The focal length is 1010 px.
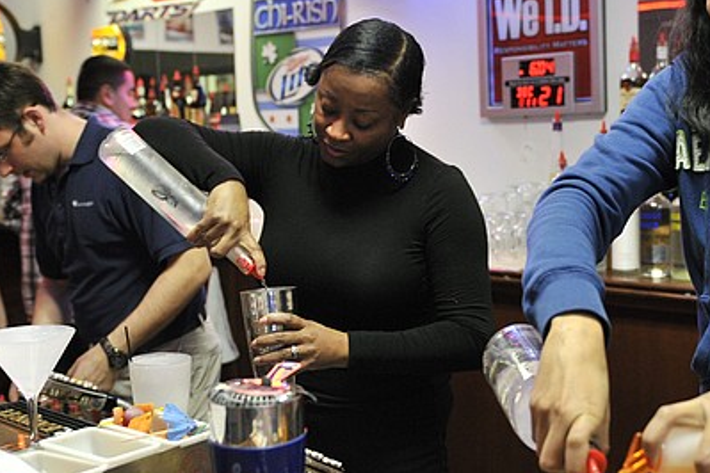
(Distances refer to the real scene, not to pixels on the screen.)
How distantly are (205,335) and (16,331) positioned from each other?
4.41 ft

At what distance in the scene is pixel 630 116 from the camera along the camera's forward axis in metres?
1.58

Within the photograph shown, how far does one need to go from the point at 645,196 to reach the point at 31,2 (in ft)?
20.5

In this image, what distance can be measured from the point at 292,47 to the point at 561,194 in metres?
3.74

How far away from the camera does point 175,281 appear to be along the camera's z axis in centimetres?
281

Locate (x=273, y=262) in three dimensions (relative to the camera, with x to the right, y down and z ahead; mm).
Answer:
(-182, 58, 2286)

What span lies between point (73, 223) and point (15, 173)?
336 millimetres

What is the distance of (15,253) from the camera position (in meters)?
6.19

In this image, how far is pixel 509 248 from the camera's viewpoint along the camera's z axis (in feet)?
12.7

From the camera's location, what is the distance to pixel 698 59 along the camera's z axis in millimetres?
1521

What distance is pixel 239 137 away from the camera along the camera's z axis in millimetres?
2439

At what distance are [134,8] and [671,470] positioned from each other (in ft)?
18.3

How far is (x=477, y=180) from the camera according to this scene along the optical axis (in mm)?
4323

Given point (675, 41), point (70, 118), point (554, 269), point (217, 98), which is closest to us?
point (554, 269)

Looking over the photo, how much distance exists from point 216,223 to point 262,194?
39 centimetres

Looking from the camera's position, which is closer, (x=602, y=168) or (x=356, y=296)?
(x=602, y=168)

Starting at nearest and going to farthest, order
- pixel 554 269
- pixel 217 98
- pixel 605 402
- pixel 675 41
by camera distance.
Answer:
pixel 605 402 < pixel 554 269 < pixel 675 41 < pixel 217 98

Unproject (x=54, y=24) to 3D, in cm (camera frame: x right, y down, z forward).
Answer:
(-198, -141, 680)

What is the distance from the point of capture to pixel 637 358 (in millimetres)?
3129

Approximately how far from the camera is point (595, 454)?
3.53ft

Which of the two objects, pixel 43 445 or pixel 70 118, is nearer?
pixel 43 445

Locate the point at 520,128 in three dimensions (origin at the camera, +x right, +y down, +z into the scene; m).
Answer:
(0.68, -0.44, 4.15)

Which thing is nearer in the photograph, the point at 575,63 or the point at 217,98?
the point at 575,63
